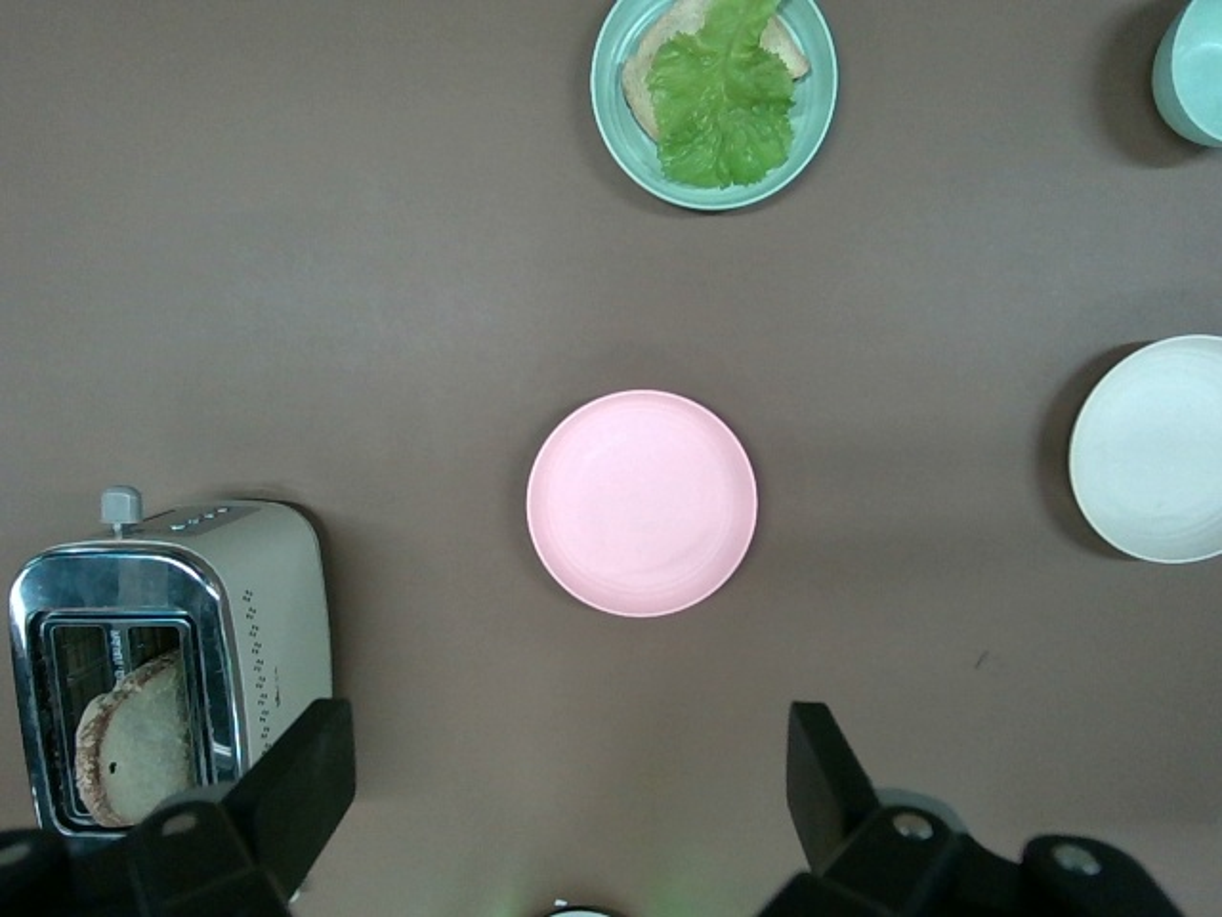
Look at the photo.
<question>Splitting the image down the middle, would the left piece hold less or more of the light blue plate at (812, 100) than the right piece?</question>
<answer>Less</answer>
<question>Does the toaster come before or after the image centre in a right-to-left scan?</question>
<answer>After</answer>
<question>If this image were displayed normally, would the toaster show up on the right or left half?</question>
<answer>Left</answer>
